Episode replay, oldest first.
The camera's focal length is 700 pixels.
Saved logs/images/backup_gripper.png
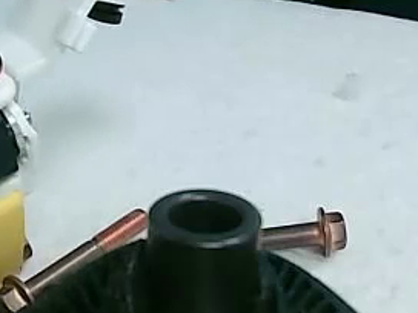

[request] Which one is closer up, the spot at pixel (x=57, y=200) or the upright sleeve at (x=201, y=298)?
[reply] the upright sleeve at (x=201, y=298)
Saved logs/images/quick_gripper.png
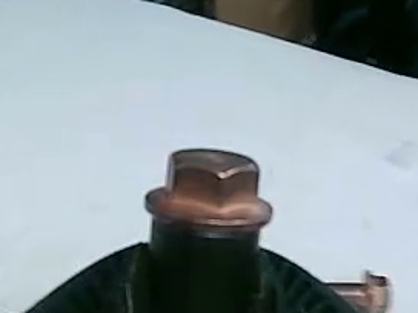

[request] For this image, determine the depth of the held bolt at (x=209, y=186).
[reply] roughly 10.8 centimeters
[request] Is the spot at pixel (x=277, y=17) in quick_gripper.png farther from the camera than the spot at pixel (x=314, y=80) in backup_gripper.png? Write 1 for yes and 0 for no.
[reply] 1
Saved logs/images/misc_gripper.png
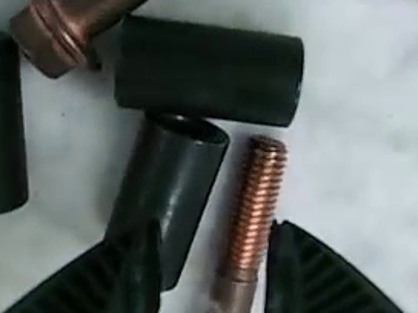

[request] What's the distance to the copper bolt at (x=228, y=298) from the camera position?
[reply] roughly 15.7 centimeters
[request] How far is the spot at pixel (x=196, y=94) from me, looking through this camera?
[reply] roughly 13.5 centimeters
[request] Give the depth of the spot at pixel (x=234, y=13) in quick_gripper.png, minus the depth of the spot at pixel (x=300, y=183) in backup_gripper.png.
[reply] 64.5 centimeters
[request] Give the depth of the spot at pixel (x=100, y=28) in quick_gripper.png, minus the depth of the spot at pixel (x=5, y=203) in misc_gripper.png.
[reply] 29.1 centimeters
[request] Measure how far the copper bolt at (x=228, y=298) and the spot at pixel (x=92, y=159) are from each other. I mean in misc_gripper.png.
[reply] roughly 4.4 centimeters
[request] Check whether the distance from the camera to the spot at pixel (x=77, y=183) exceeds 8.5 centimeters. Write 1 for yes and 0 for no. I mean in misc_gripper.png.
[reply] 1
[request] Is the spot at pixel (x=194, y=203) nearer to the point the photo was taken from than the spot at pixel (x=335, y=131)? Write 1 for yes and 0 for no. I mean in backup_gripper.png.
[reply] 1
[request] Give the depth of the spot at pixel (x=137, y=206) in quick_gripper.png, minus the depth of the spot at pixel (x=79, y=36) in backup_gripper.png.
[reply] 5.0 centimeters
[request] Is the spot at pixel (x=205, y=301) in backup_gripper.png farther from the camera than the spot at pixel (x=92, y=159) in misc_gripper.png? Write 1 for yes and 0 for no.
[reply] 0
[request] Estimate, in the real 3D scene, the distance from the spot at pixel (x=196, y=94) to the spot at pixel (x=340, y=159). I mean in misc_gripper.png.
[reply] roughly 4.0 centimeters
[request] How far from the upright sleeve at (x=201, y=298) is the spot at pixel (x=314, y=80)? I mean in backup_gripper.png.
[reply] roughly 23.7 centimeters
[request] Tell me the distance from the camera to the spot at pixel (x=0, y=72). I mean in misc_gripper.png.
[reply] roughly 13.8 centimeters
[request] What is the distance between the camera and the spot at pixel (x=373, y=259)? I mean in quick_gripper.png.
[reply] roughly 28.5 centimeters
